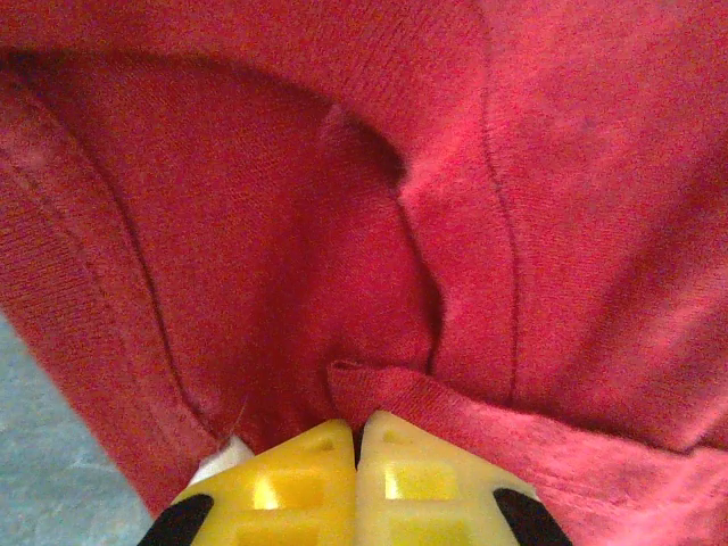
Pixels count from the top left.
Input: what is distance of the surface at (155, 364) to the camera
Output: It's roughly 8.4 cm from the lens.
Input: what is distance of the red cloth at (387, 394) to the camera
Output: It's roughly 9.4 cm from the lens.
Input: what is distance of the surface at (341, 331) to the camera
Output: It's roughly 8.9 cm from the lens.
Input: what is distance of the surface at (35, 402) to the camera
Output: It's roughly 8.3 cm from the lens.
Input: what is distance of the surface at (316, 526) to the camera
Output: It's roughly 5.7 cm from the lens.
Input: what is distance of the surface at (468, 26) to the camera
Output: It's roughly 7.2 cm from the lens.
